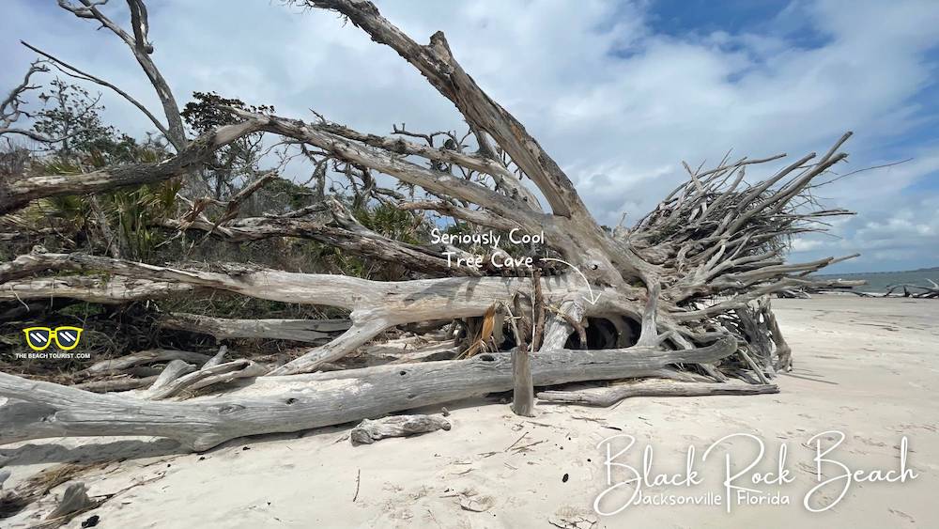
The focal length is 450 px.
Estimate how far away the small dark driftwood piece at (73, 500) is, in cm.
234.6
